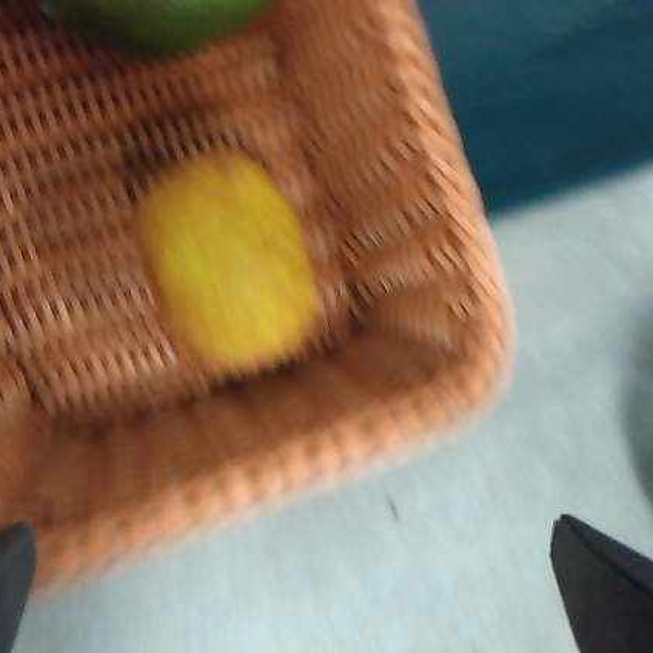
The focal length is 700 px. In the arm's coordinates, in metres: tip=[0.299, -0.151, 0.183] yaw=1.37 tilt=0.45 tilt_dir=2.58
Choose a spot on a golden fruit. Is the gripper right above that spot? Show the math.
Golden fruit: at (227, 262)
Spot straight below the gripper: (249, 486)
Error right in the picture ≈ -0.006 m
Error up in the picture ≈ 0.071 m
Picture right, in the arm's axes = (cos(yaw), sin(yaw)) = (cos(1.37), sin(1.37)) = (0.199, 0.980)
Picture up, in the arm's axes = (-sin(yaw), cos(yaw)) = (-0.980, 0.199)
Move = error right × picture right + error up × picture up = -0.006 × (0.199, 0.980) + 0.071 × (-0.980, 0.199) = (-0.071, 0.008) m
Goal = tip + move = (0.299, -0.151) + (-0.071, 0.008) = (0.228, -0.143) m
Distance to move = √((-0.071)² + 0.008²) = 0.071 m
Lined up (within 0.02 m)? 0.071 ≥ 0.02, so no
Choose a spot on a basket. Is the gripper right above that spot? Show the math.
Basket: at (410, 387)
Spot straight below the gripper: (249, 486)
Error right in the picture ≈ 0.054 m
Error up in the picture ≈ 0.031 m
Picture right, in the arm's axes = (cos(yaw), sin(yaw)) = (cos(1.37), sin(1.37)) = (0.199, 0.980)
Picture up, in the arm's axes = (-sin(yaw), cos(yaw)) = (-0.980, 0.199)
Move = error right × picture right + error up × picture up = 0.054 × (0.199, 0.980) + 0.031 × (-0.980, 0.199) = (-0.020, 0.059) m
Goal = tip + move = (0.299, -0.151) + (-0.020, 0.059) = (0.279, -0.092) m
Distance to move = √((-0.020)² + 0.059²) = 0.062 m
Lined up (within 0.02 m)? 0.062 ≥ 0.02, so no
